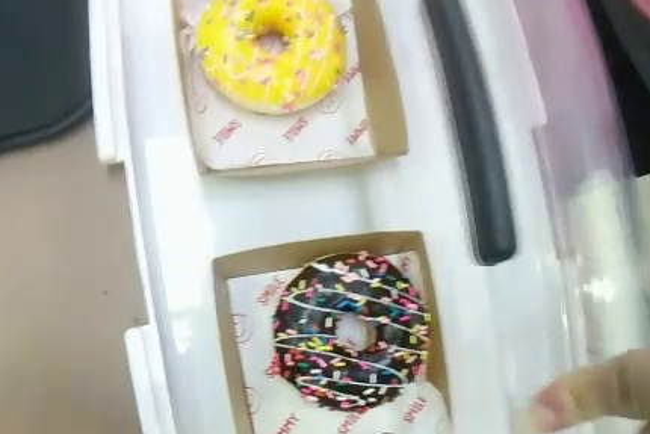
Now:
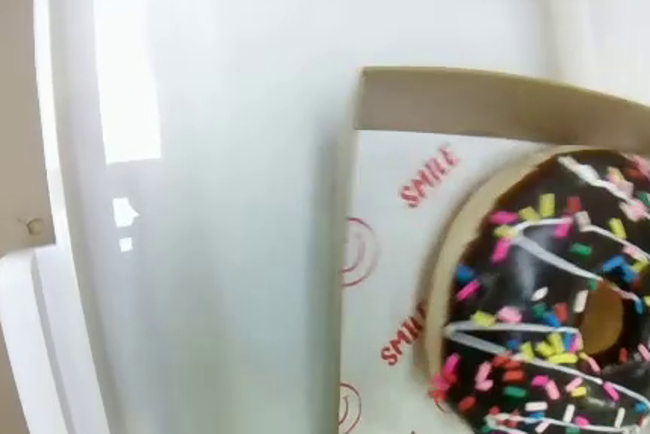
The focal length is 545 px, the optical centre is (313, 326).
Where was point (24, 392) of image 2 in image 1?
[135, 384]
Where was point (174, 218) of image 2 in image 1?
[195, 317]
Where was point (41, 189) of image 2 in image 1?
[138, 306]
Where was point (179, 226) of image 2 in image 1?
[197, 320]
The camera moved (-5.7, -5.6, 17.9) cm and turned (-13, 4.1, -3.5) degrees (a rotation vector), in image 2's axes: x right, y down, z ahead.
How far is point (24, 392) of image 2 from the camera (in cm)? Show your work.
In image 1: (135, 384)
Lens distortion: too large to triangulate
Depth by eye ≈ 11.1 cm
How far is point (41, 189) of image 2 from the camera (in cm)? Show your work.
In image 1: (138, 306)
Lens distortion: too large to triangulate
Depth by eye ≈ 12.5 cm
